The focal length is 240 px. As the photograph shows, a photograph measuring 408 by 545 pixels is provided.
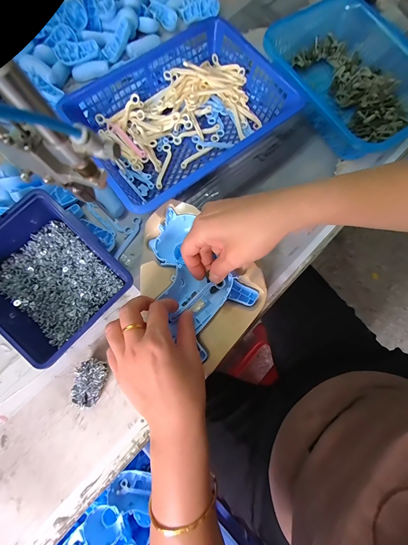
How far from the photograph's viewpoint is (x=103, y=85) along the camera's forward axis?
0.35m

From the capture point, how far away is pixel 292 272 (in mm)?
341

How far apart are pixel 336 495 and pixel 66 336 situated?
32.2 cm

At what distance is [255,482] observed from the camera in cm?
37.8

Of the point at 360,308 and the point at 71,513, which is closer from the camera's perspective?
the point at 71,513

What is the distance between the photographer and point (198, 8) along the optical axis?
0.44 metres

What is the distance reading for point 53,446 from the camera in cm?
29.9

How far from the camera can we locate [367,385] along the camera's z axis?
32.7 cm

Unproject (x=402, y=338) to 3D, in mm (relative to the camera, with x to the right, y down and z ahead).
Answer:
(780, 259, 959)

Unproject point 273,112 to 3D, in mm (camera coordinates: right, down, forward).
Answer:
(108, -250, 381)

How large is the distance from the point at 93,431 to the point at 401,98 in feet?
2.10

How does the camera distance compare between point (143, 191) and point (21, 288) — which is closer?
point (21, 288)

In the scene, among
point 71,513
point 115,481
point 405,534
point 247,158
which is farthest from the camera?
point 115,481

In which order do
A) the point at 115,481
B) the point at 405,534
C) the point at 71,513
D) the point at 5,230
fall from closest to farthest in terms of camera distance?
the point at 405,534, the point at 71,513, the point at 5,230, the point at 115,481

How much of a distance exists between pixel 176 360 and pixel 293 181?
322mm

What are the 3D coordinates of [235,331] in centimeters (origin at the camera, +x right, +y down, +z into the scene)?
(3.8, 7.1, 29.4)

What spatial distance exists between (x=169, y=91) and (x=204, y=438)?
18.54 inches

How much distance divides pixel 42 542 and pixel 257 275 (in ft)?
1.27

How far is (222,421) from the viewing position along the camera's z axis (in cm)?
39.3

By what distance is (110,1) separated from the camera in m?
0.40

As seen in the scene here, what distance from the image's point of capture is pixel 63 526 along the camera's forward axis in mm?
277

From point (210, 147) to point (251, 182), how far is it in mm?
87

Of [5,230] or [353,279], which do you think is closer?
[5,230]
